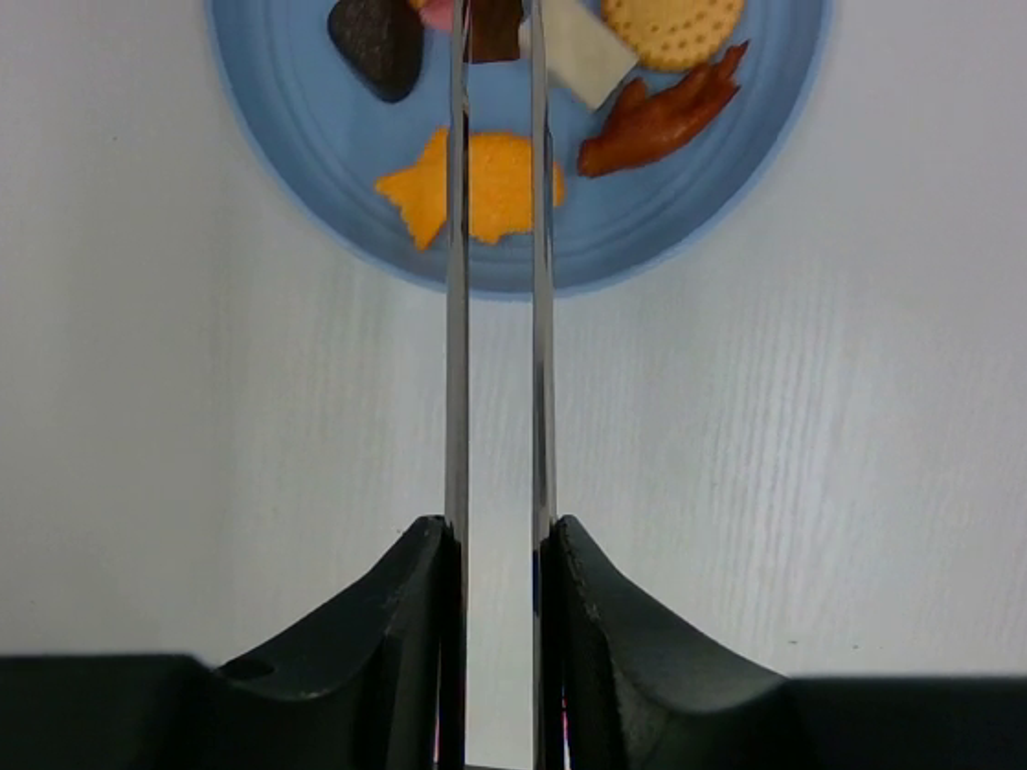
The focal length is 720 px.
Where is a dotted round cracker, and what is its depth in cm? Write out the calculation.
Position in the image: (673, 35)
Opposite edges: (618, 35), (730, 35)
Size in the image = 730 - 618 = 112 px
Real size ≈ 3.7 cm
Depth = focal length · real size / size in the image = 720 · 3.7 / 112 = 23.8 cm
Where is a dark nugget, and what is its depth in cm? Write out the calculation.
Position in the image: (379, 35)
Opposite edges: (338, 51), (421, 51)
Size in the image = 421 - 338 = 83 px
Real size ≈ 2.7 cm
Depth = focal length · real size / size in the image = 720 · 2.7 / 83 = 23.4 cm
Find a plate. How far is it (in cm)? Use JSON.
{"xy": [326, 136], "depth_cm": 25.1}
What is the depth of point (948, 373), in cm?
26.5
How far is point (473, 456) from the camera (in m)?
0.277
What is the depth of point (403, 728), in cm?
8.5
